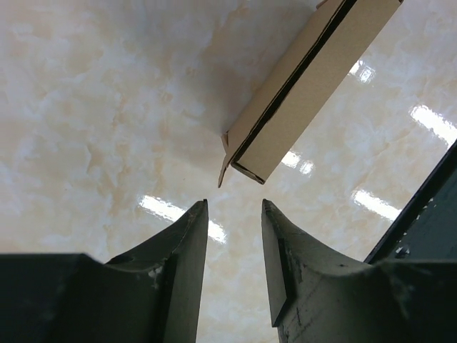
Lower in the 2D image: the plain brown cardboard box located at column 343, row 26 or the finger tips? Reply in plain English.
In the 2D image, the finger tips appear lower than the plain brown cardboard box located at column 343, row 26.
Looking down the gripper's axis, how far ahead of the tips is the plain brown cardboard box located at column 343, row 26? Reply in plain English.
77 mm along the approach axis.
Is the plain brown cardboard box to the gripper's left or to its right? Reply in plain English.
Right, that's it.
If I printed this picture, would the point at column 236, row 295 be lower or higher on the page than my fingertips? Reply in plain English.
The point at column 236, row 295 is lower in the picture.
